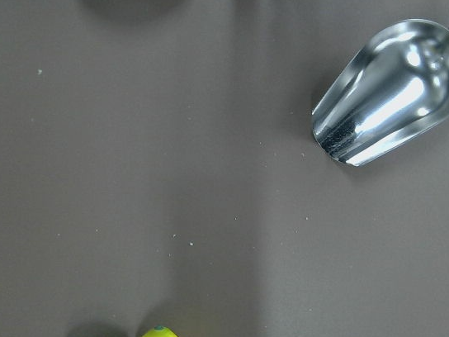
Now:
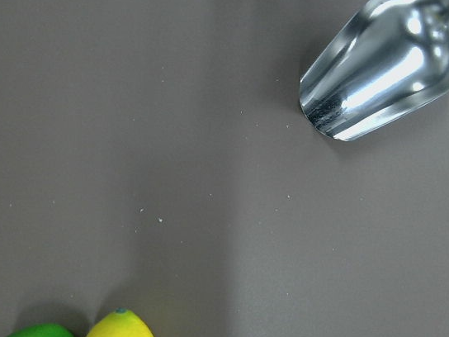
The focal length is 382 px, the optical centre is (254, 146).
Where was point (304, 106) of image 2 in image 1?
[317, 135]
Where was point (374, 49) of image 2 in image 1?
[377, 82]
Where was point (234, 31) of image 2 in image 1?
[251, 71]
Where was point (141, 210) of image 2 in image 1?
[174, 235]
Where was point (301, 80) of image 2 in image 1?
[313, 112]
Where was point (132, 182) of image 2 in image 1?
[165, 210]
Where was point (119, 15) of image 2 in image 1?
[149, 62]
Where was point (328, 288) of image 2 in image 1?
[348, 303]
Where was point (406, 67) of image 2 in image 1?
[409, 95]
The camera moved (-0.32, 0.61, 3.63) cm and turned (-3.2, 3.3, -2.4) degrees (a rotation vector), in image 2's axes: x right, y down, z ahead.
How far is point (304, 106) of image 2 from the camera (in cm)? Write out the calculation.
Match in image 1: (317, 135)
Lens distortion: small
Without the rotation = (317, 135) rotated by (3.2, -3.3, 2.4) degrees = (296, 116)
Disparity in y = 116 − 106 = 10 px
Pixels from centre = 116 − 146 = -30 px
Depth = (focal length × move down − pixels from centre × move ahead) / disparity = (382 × 0.61 − (-30) × 3.63) / 10 = (233.02 − (-108.9)) / 10 = 341.92 / 10 = 34.2 cm
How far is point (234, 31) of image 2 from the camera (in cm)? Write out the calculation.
Match in image 1: (251, 71)
Lens distortion: small
Without the rotation = (251, 71) rotated by (3.2, -3.3, 2.4) degrees = (232, 48)
Disparity in y = 48 − 31 = 17 px
Pixels from centre = 48 − 146 = -98 px
Depth = (focal length × move down − pixels from centre × move ahead) / disparity = (382 × 0.61 − (-98) × 3.63) / 17 = (233.02 − (-355.74)) / 17 = 588.76 / 17 = 34.6 cm
